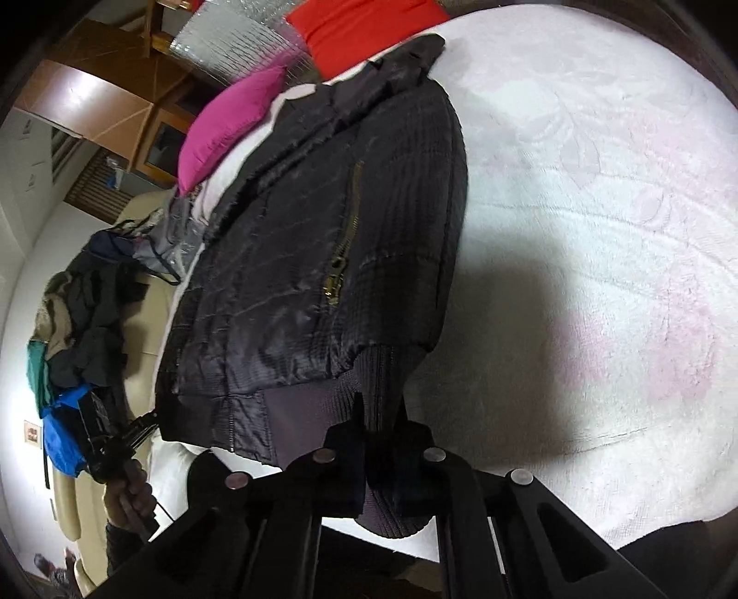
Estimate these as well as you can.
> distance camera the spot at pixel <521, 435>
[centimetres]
11.0
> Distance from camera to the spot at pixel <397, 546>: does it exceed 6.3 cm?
Yes
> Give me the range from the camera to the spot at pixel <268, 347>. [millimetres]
184
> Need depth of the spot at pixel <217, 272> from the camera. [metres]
0.377
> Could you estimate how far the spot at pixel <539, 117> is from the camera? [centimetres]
14.0
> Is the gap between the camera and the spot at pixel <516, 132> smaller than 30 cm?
Yes
